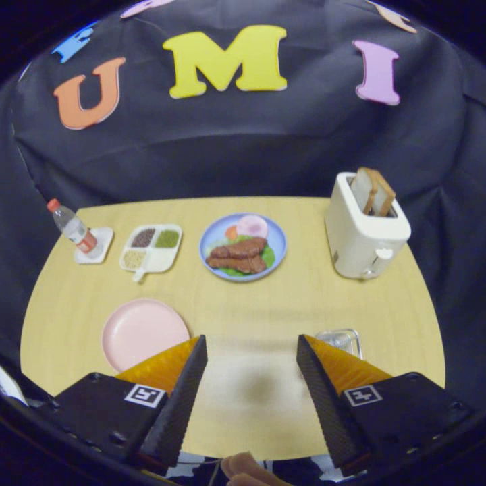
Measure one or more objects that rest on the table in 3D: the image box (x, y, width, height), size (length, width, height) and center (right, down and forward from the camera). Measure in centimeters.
- white toaster: [325, 172, 86, 107], [22.6, 12.7, 17.6], [23.8, -2.4, 43.4] cm
- white divided tray: [119, 224, 63, 57], [17.1, 15.8, 1.9], [-24.2, 3.3, 53.3] cm

